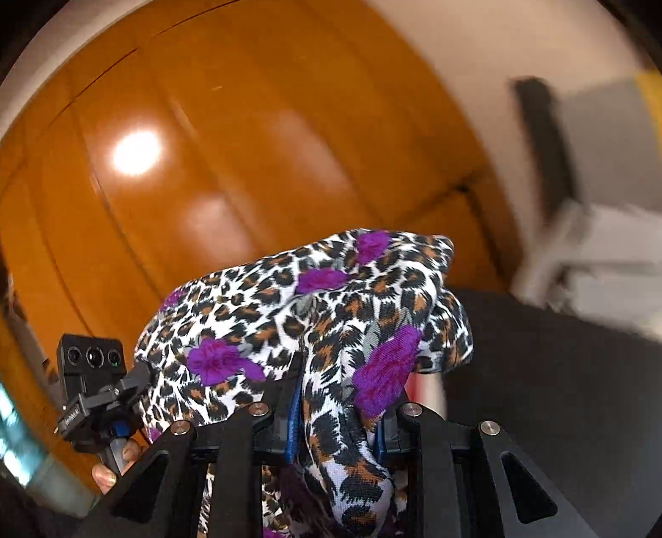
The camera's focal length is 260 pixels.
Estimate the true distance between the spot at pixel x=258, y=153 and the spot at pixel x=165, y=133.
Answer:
roughly 381 mm
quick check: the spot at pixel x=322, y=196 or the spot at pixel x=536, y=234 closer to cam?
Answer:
the spot at pixel x=322, y=196
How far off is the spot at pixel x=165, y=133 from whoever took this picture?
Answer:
roughly 707 mm
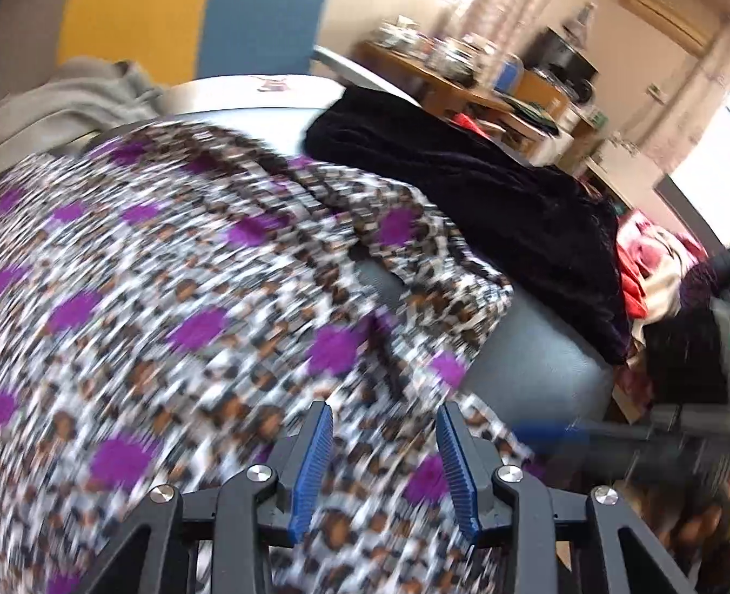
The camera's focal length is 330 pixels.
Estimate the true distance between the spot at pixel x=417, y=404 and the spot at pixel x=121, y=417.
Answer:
roughly 158 mm
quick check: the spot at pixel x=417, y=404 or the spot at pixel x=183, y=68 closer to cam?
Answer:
the spot at pixel x=417, y=404
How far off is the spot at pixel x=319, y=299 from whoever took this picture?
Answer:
roughly 200 mm
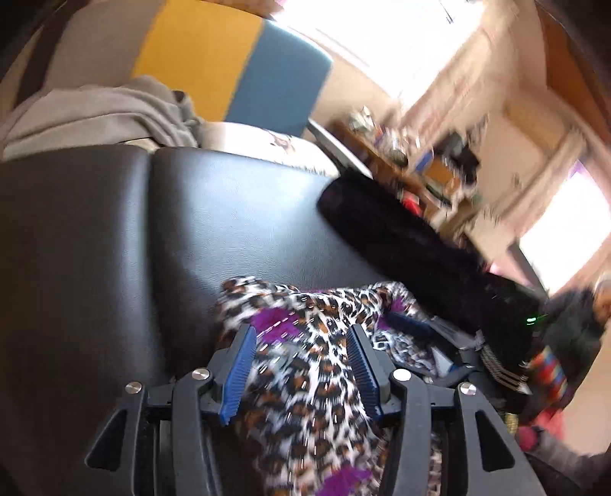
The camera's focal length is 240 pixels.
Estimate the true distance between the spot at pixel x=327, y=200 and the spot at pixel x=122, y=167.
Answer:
roughly 318 mm
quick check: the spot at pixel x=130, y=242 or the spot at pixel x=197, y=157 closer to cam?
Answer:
the spot at pixel x=130, y=242
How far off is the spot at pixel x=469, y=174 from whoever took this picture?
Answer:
roughly 1901 mm
